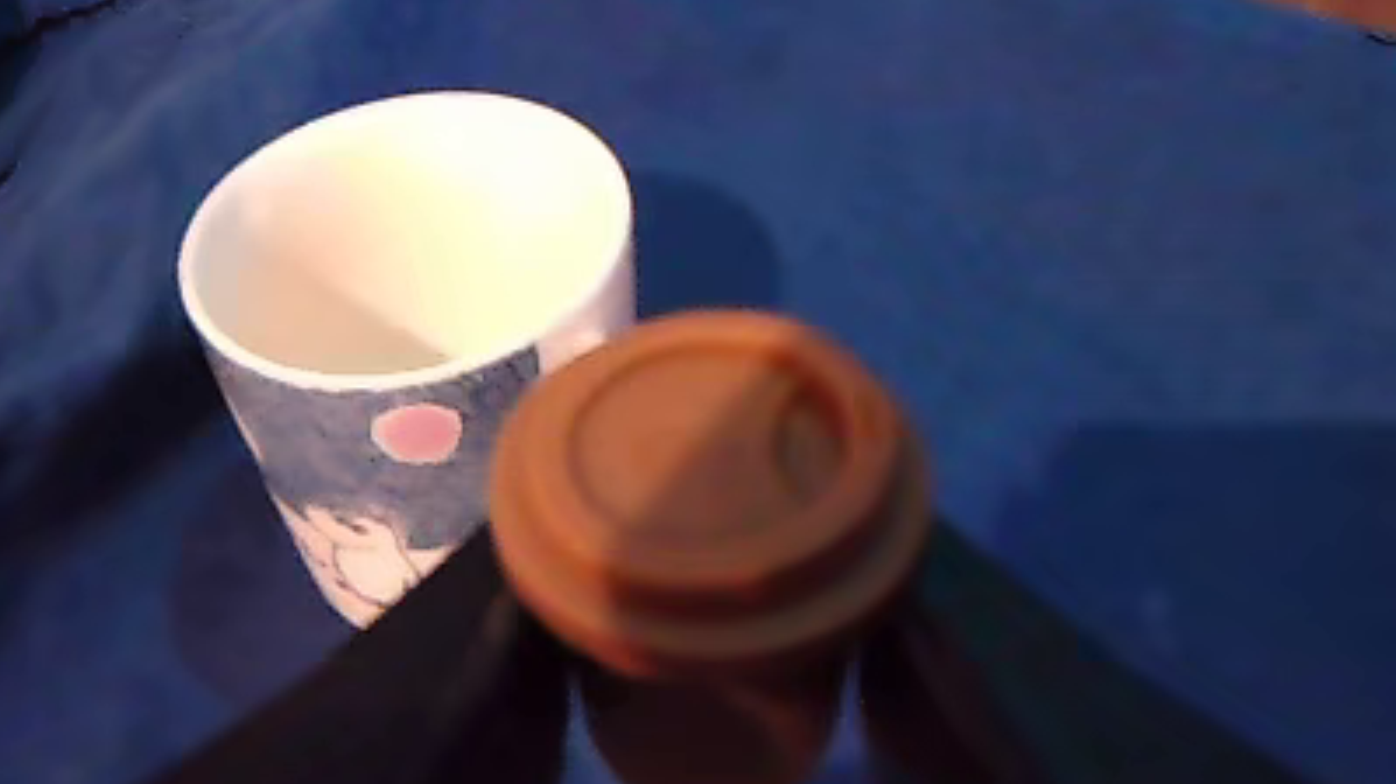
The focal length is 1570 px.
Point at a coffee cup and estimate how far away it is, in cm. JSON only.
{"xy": [411, 327], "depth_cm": 32.3}
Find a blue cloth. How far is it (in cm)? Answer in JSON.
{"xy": [1191, 229], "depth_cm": 36.6}
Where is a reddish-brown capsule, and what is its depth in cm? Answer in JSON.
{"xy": [711, 509], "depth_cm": 10.2}
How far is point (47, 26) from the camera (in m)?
0.456
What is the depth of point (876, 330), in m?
0.358
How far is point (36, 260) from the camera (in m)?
0.339
